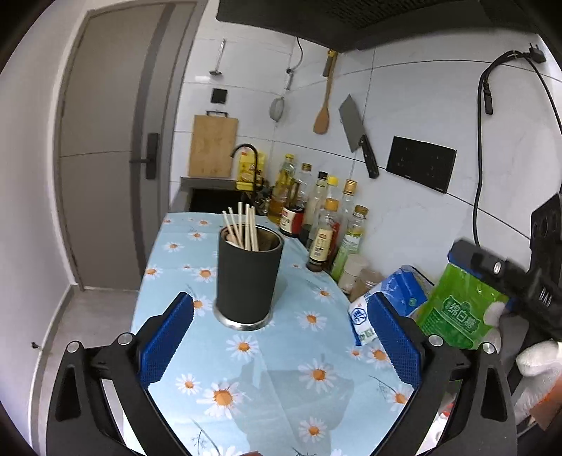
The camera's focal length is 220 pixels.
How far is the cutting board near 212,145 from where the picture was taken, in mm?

1131

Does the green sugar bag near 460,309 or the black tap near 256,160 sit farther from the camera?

black tap

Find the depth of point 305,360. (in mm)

326

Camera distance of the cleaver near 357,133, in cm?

54.3

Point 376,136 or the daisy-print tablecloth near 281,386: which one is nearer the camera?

daisy-print tablecloth near 281,386

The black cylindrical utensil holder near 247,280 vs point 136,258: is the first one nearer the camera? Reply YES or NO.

YES.

